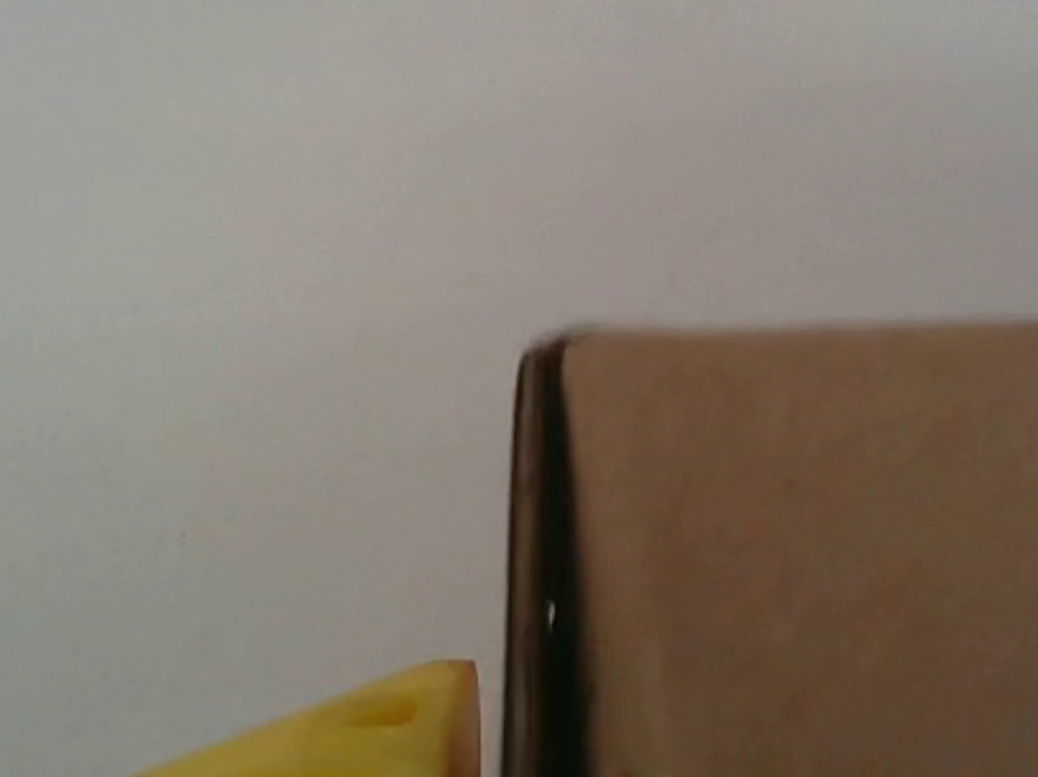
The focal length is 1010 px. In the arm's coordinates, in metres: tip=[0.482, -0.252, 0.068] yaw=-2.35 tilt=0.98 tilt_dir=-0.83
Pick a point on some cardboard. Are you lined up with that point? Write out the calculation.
Cardboard: at (924, 637)
Spot straight below the gripper: (562, 760)
Offset right in the picture ≈ 0.047 m
Offset up in the picture ≈ 0.014 m
Picture right, in the arm's axes = (cos(yaw), sin(yaw)) = (cos(-2.35), sin(-2.35)) = (-0.703, -0.711)
Picture up, in the arm's axes = (-sin(yaw), cos(yaw)) = (0.711, -0.703)
Move = offset right × picture right + offset up × picture up = 0.047 × (-0.703, -0.711) + 0.014 × (0.711, -0.703) = (-0.023, -0.043) m
Goal = tip + move = (0.482, -0.252) + (-0.023, -0.043) = (0.459, -0.295) m
Distance to move = √((-0.023)² + (-0.043)²) = 0.049 m
Lined up (within 0.02 m)? 0.049 ≥ 0.02, so no
